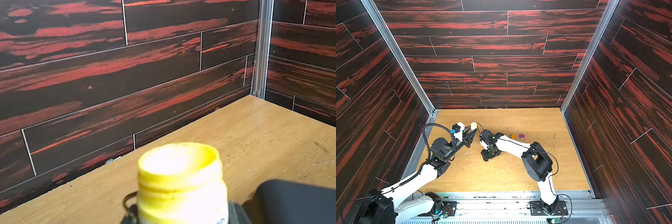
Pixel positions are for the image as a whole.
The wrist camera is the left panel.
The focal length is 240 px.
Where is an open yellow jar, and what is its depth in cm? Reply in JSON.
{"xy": [182, 188], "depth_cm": 7.3}
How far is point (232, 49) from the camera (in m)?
0.775
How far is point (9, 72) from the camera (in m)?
0.407
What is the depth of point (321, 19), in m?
0.686
